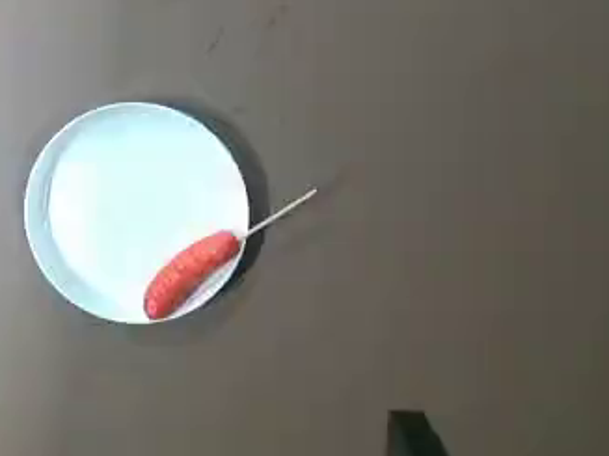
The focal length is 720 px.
- What's the depth to the spot at (477, 6)? Reply in plain English.
- It's 57.8 cm away.
- What's the depth to the spot at (38, 47)? Reply in plain English.
- It's 55.6 cm away.
- What's the depth to the spot at (289, 224)? Reply in plain English.
- It's 60.3 cm away.
- What's the depth to the spot at (297, 0)? Reply in plain English.
- It's 56.6 cm away.
- What's the depth to the spot at (280, 177)? Reply in plain English.
- It's 59.4 cm away.
- What's the depth to the spot at (520, 276)? Reply in plain English.
- It's 62.7 cm away.
- Estimate how far from the lens the spot at (183, 164) is. Reply in plain English.
- Its depth is about 57.9 cm.
